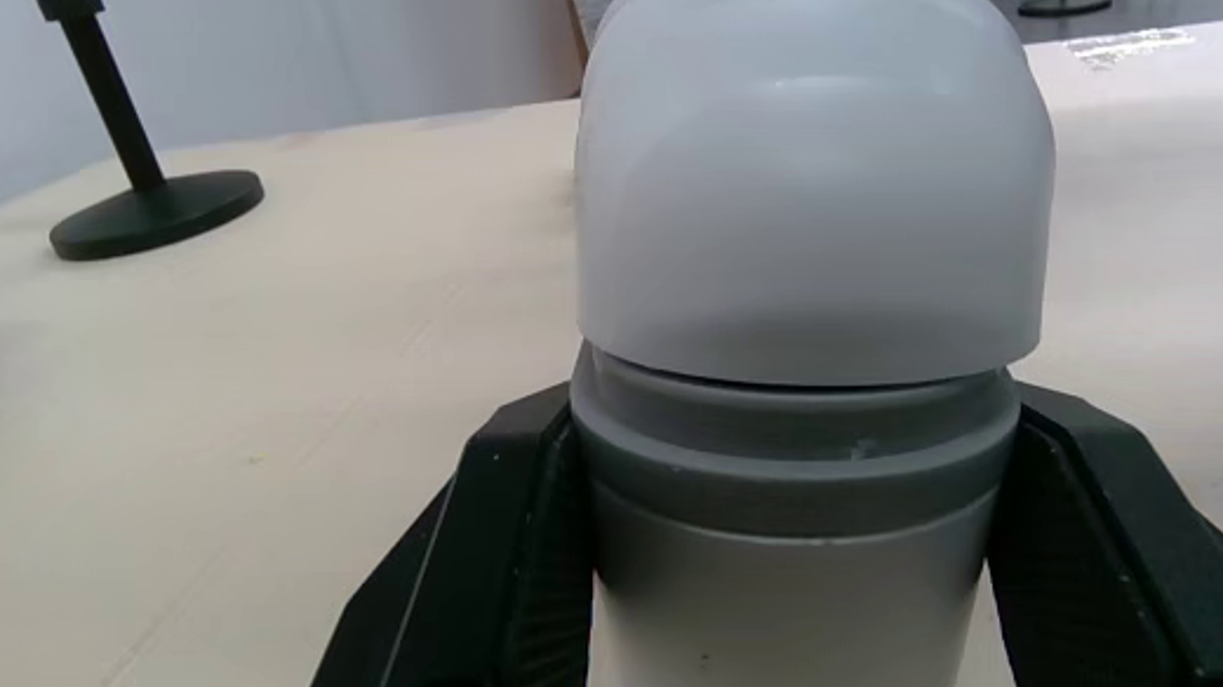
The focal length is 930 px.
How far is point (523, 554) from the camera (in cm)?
6.7
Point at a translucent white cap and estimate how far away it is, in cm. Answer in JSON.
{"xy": [812, 151], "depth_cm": 6.8}
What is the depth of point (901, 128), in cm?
6.9
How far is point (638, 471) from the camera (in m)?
0.08
